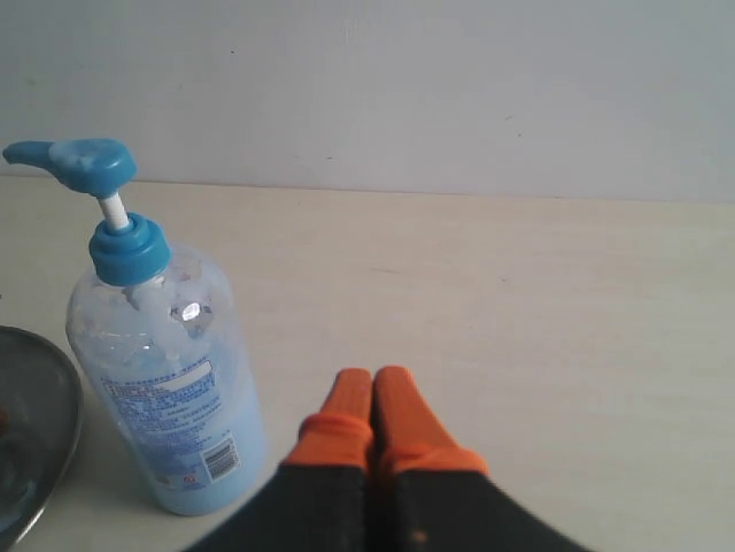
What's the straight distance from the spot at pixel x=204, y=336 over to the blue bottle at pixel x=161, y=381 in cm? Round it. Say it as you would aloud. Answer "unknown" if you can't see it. three centimetres
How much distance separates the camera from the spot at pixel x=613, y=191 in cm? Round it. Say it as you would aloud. sixty-five centimetres
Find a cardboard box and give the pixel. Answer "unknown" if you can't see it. unknown
